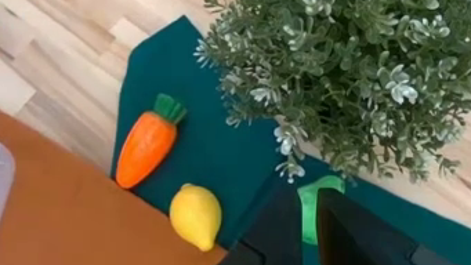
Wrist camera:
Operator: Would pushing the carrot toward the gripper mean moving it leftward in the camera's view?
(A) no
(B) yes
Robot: A
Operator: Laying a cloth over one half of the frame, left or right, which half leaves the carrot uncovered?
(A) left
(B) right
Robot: B
